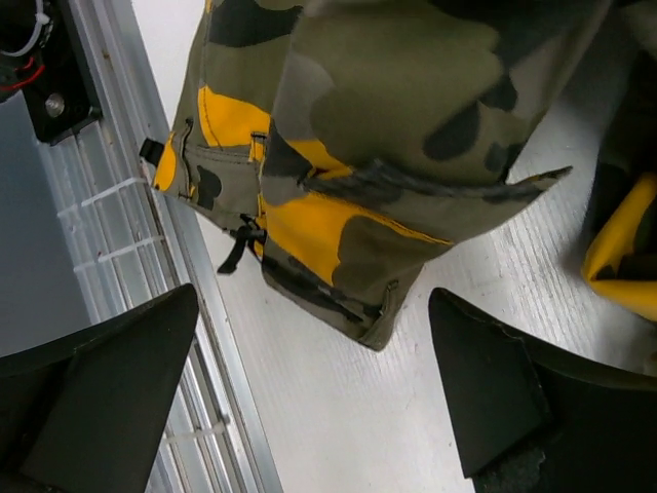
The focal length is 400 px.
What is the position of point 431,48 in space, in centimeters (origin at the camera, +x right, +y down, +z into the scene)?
(2.6, -5.2, 10.1)

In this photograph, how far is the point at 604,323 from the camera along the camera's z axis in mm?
231

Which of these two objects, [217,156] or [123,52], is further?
[123,52]

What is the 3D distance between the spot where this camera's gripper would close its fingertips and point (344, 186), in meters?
0.043

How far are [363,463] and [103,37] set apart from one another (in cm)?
40.1

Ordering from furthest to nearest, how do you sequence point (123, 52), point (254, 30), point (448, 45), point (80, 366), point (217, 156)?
point (123, 52) → point (217, 156) → point (254, 30) → point (448, 45) → point (80, 366)

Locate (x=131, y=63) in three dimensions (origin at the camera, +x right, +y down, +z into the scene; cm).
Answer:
(-16.3, -15.7, 32.9)

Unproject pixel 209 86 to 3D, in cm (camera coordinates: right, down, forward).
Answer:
(-7.2, -10.0, 24.1)

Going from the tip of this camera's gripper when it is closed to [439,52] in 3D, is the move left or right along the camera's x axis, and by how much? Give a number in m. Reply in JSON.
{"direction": "right", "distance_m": 0.034}

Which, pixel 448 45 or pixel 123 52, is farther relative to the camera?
pixel 123 52

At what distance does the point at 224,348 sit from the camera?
31.7cm

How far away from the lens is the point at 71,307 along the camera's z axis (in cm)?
36.6

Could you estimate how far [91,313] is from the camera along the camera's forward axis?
35.8 centimetres

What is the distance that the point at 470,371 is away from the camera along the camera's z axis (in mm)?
108

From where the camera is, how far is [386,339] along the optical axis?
0.838 feet

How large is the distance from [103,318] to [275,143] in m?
0.298

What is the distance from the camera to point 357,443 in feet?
0.934

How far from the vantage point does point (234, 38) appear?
222mm

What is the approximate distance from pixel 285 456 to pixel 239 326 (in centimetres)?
10.5

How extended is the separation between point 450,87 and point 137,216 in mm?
302

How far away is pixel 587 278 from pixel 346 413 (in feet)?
0.586

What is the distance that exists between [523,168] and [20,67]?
0.416 m

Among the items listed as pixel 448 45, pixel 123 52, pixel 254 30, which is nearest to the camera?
pixel 448 45

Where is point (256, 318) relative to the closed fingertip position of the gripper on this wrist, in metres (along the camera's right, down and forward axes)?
(-0.049, 0.034, 0.155)

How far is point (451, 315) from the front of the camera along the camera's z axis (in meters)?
0.125

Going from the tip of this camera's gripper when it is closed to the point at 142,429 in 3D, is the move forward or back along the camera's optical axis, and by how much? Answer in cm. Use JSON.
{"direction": "back", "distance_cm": 4.2}

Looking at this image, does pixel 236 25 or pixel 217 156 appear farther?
pixel 217 156
